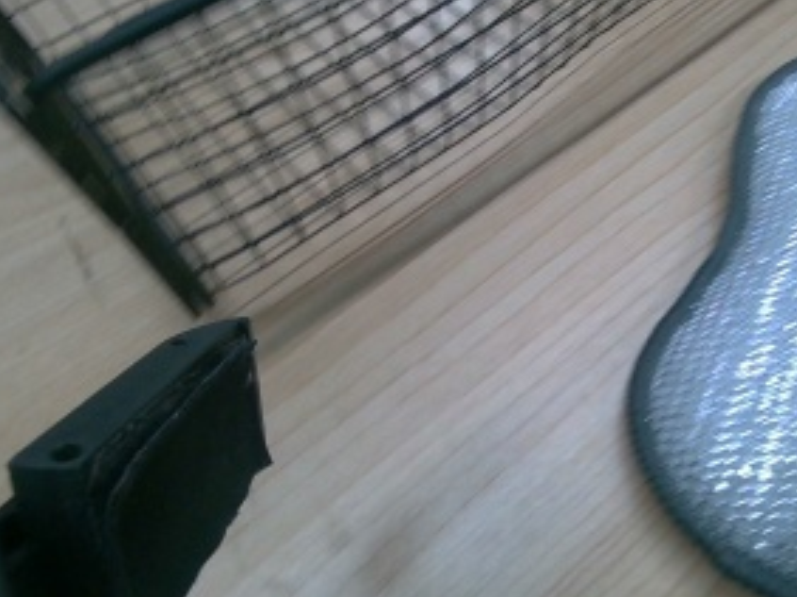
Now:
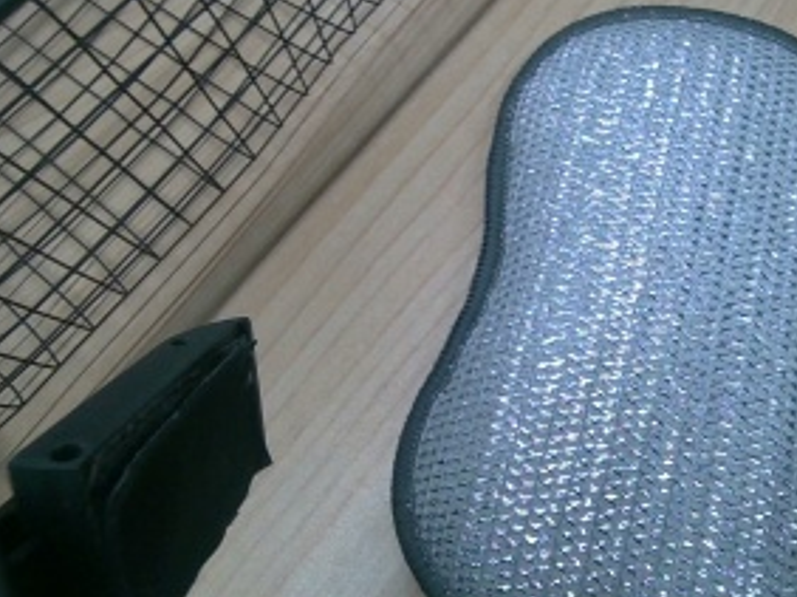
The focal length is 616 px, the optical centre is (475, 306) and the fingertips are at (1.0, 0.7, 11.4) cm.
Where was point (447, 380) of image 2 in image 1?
[689, 319]
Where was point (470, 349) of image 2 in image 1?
[707, 301]
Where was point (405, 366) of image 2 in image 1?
[636, 304]
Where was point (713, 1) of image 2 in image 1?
out of view
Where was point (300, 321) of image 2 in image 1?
[533, 249]
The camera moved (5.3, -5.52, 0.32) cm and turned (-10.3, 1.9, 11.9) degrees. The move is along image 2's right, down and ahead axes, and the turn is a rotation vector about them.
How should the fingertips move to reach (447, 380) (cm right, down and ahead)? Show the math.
Same point in image 1: (689, 319)
Lens distortion: small
Without the rotation = (689, 319) rotated by (10.3, -1.9, -11.9) degrees = (657, 166)
Disparity in y = 166 - 380 = -214 px
Pixels from centre = 166 - 306 = -140 px
Depth = (focal length · move down - pixels from centre · move ahead) / disparity = (616 · (-5.52) - (-140) · 0.32) / (-214) = (-3400.32 - (-44.8)) / (-214) = -3355.52 / (-214) = 15.7 cm
Right of the camera = (x - centre x) · depth / focal length = (447 - 475) · 15.7 / 616 = -0.7 cm
Down from the camera = (y - centre y) · depth / focal length = (380 - 306) · 15.7 / 616 = 1.9 cm
From the fingertips = (right, down, depth) - fingertips = (-0.7, 1.9, 15.7) - (1.0, 0.7, 11.4) = (-1.7, 1.2, 4.3) cm
Between the fingers? no
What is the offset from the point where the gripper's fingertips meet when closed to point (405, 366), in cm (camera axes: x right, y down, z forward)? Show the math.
Same point in image 1: (636, 304)
Lens distortion: small
Without the rotation = (636, 304) rotated by (10.3, -1.9, -11.9) degrees = (602, 161)
Disparity in y = 161 - 366 = -205 px
Pixels from centre = 161 - 306 = -145 px
Depth = (focal length · move down - pixels from centre · move ahead) / disparity = (616 · (-5.52) - (-145) · 0.32) / (-205) = (-3400.32 - (-46.4)) / (-205) = -3353.92 / (-205) = 16.4 cm
Right of the camera = (x - centre x) · depth / focal length = (405 - 475) · 16.4 / 616 = -1.9 cm
Down from the camera = (y - centre y) · depth / focal length = (366 - 306) · 16.4 / 616 = 1.6 cm
From the fingertips = (right, down, depth) - fingertips = (-1.9, 1.6, 16.4) - (1.0, 0.7, 11.4) = (-2.9, 0.9, 5.0) cm
Between the fingers? no
